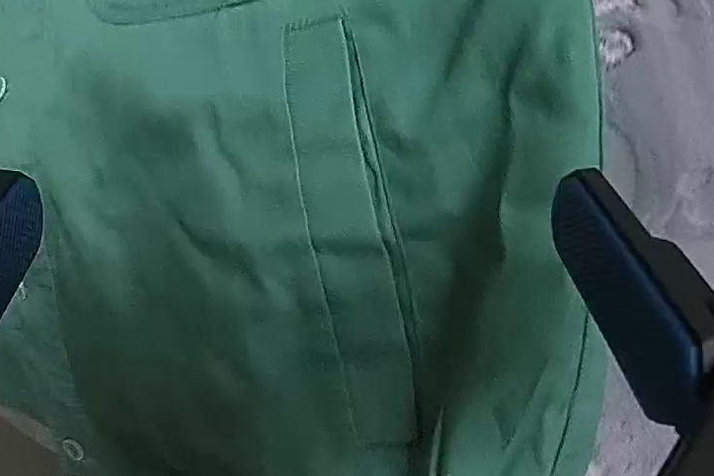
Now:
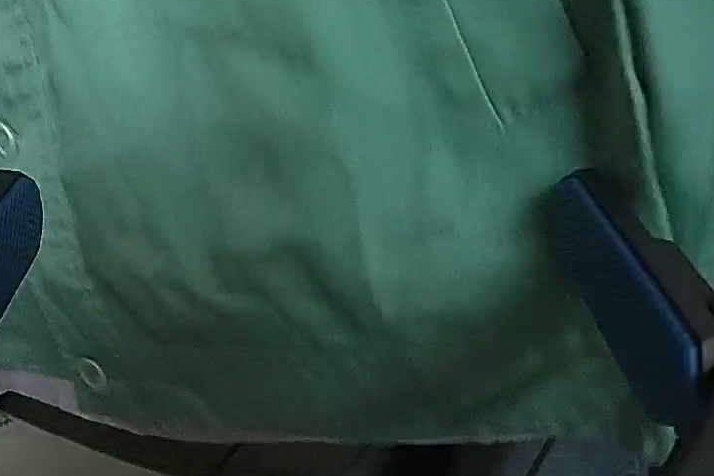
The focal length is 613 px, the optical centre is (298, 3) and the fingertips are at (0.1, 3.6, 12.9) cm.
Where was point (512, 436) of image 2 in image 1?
out of view
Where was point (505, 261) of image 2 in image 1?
out of view
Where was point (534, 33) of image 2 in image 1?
[392, 411]
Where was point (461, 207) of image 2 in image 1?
out of view
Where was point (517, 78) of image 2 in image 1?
[376, 432]
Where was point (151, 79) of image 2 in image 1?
[135, 317]
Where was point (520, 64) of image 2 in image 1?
[381, 416]
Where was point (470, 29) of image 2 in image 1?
[354, 390]
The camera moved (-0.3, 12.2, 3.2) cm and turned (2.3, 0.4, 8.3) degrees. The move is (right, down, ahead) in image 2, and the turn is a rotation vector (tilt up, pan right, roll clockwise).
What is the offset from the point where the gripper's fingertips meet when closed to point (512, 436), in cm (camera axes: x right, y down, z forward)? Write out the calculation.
Same point in image 1: out of view, so can't triangulate
Depth by eye ~ 12.1 cm
Right of the camera ~ 5.5 cm
Down from the camera ~ 11.1 cm
Offset = (right, down, depth) - fingertips = (5.5, 11.1, 12.1) - (0.1, 3.6, 12.9) = (5.4, 7.5, -0.8) cm
Between the fingers? no
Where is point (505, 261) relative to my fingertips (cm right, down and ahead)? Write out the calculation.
Same point in image 1: out of view, so can't triangulate
Depth by eye ~ 12.0 cm
Right of the camera ~ 4.5 cm
Down from the camera ~ 5.6 cm
Offset = (right, down, depth) - fingertips = (4.5, 5.6, 12.0) - (0.1, 3.6, 12.9) = (4.4, 2.0, -0.9) cm
Between the fingers? maybe
